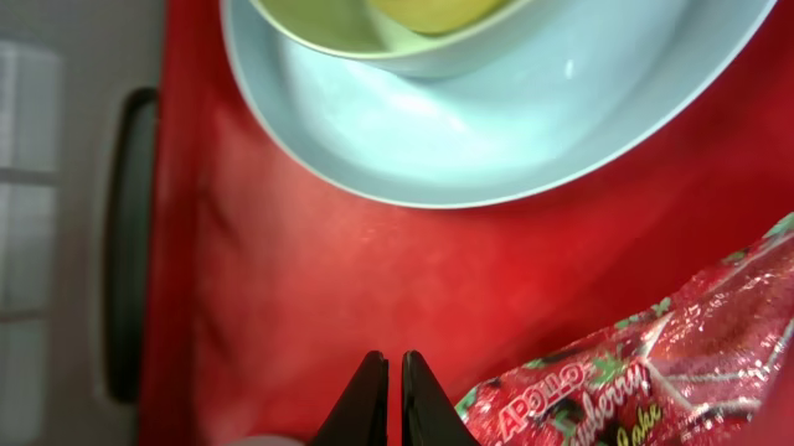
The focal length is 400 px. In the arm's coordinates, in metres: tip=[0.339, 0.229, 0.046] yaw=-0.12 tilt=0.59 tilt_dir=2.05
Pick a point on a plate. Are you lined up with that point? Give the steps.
Plate: at (478, 138)
Going straight down, the gripper lands at: (447, 323)
Gap right in the image ≈ 0.012 m
Gap up in the image ≈ 0.067 m
Image right, in the arm's axes = (cos(yaw), sin(yaw)) = (cos(-0.12), sin(-0.12)) = (0.993, -0.120)
Image up, in the arm's axes = (-sin(yaw), cos(yaw)) = (0.120, 0.993)
Move = gap right × image right + gap up × image up = 0.012 × (0.993, -0.120) + 0.067 × (0.120, 0.993) = (0.020, 0.065) m
New position = tip + move = (0.339, 0.229) + (0.020, 0.065) = (0.359, 0.294) m
Distance to move = √(0.020² + 0.065²) = 0.068 m
Lined up (within 0.02 m)? 0.068 ≥ 0.02, so no
